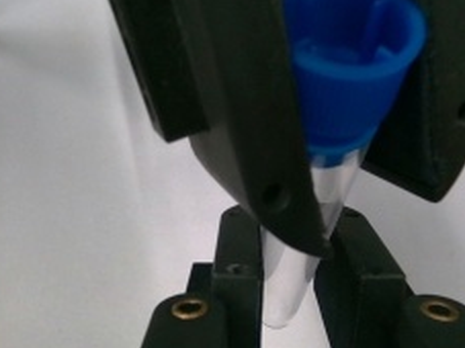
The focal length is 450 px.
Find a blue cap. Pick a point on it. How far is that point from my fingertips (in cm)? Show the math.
Where the fingertips would meet: at (278, 239), depth ≈ 11.2 cm
Blue cap: at (353, 19), depth ≈ 5.7 cm
Ahead = object depth - fingertip depth = 5.7 - 11.2 = -5.5 cm
Right of the fingertips ≈ 0.5 cm
Down from the fingertips ≈ -3.2 cm
Distance = sqrt(ahead^2 + right^2 + down^2) = sqrt((-5.5)^2 + 0.5^2 + (-3.2)^2) = 6.4 cm
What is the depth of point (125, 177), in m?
0.247
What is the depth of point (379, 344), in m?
0.076
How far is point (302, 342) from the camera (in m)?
0.205
